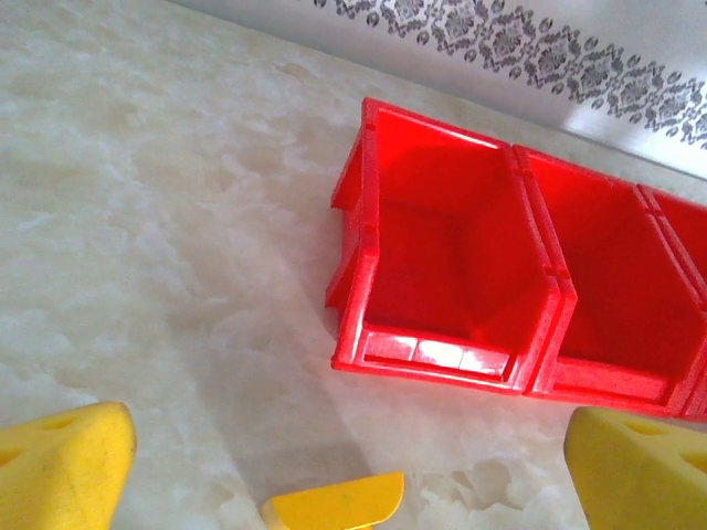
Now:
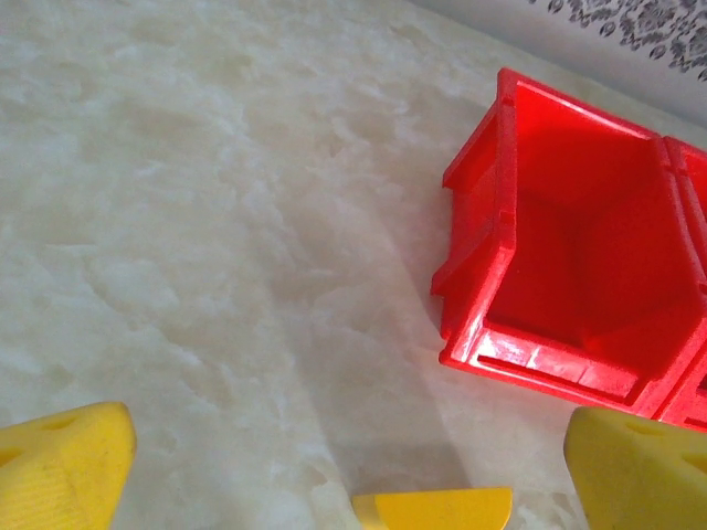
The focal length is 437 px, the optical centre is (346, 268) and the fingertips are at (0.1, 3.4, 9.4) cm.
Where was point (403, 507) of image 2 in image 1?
[301, 504]
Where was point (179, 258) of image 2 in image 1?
[70, 304]
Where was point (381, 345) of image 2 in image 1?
[280, 360]
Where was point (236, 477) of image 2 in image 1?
[139, 507]
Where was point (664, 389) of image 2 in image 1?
[530, 362]
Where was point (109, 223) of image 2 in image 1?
out of view
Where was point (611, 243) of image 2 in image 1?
[482, 242]
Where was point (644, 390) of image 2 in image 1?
[515, 365]
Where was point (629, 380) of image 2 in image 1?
[501, 359]
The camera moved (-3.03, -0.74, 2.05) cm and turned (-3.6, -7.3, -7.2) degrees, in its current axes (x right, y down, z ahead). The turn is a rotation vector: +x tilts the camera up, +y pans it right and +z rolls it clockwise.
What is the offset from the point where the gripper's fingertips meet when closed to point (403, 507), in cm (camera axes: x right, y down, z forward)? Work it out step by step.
In image 1: (301, 504)
Lens distortion: small
With the camera's turn undone = (301, 504) rotated by (3.6, 7.3, 7.2) degrees = (331, 464)
Parallax in x = 331 - 403 = -72 px
Pixels from centre = 331 - 346 = -15 px
Depth = (focal length · move right - pixels from centre · move ahead) / parallax = (437 · (-3.03) - (-15) · 2.05) / (-72) = (-1324.11 - (-30.75)) / (-72) = -1293.36 / (-72) = 18.0 cm
Right of the camera = (x - centre x) · depth / focal length = (403 - 346) · 18.0 / 437 = 2.3 cm
Down from the camera = (y - centre y) · depth / focal length = (507 - 268) · 18.0 / 437 = 9.8 cm
From the fingertips = (right, down, depth) - fingertips = (2.3, 9.8, 18.0) - (0.1, 3.4, 9.4) = (2.2, 6.4, 8.6) cm
Would closing now pinch that exact spot? no
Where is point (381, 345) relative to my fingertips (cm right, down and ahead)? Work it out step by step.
In image 1: (280, 360)
Lens distortion: small
With the camera's turn undone = (280, 360) rotated by (3.6, 7.3, 7.2) degrees = (327, 325)
Parallax in x = 327 - 381 = -54 px
Pixels from centre = 327 - 346 = -19 px
Depth = (focal length · move right - pixels from centre · move ahead) / parallax = (437 · (-3.03) - (-19) · 2.05) / (-54) = (-1324.11 - (-38.95)) / (-54) = -1285.16 / (-54) = 23.8 cm
Right of the camera = (x - centre x) · depth / focal length = (381 - 346) · 23.8 / 437 = 1.9 cm
Down from the camera = (y - centre y) · depth / focal length = (345 - 268) · 23.8 / 437 = 4.2 cm
From the fingertips = (right, down, depth) - fingertips = (1.9, 4.2, 23.8) - (0.1, 3.4, 9.4) = (1.8, 0.8, 14.4) cm
Would closing now pinch that exact spot? no
